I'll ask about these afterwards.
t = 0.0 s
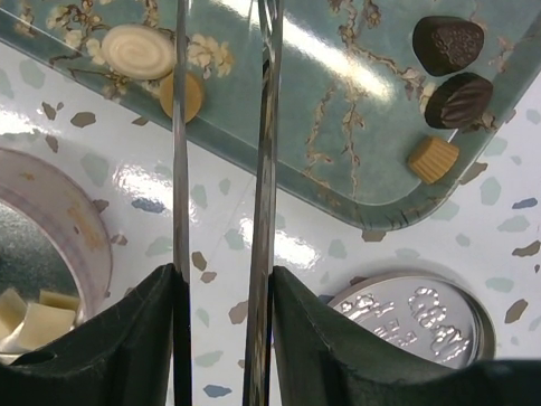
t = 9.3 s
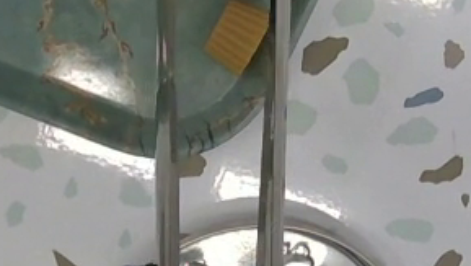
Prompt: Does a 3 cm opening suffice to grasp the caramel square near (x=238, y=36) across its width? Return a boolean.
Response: true

